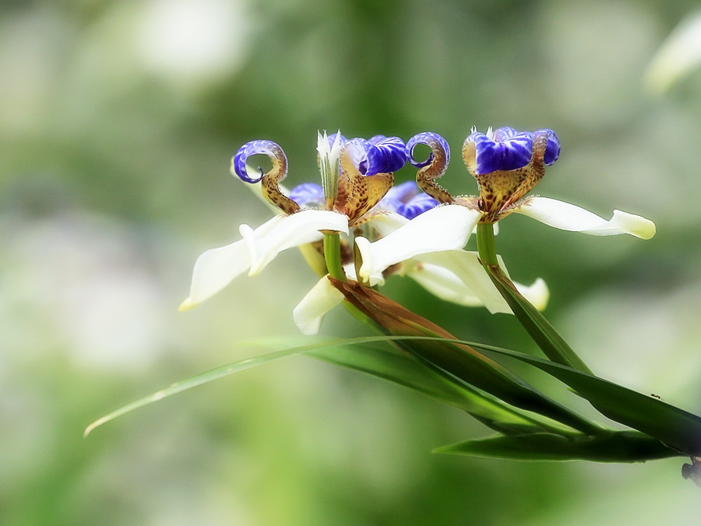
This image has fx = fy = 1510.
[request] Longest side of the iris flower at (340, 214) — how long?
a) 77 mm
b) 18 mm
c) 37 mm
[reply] a)
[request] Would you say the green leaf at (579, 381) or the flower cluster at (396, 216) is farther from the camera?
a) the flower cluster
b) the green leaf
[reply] a)
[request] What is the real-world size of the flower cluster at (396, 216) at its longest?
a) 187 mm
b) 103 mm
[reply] b)
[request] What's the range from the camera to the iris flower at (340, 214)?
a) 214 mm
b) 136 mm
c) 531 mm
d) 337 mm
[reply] d)
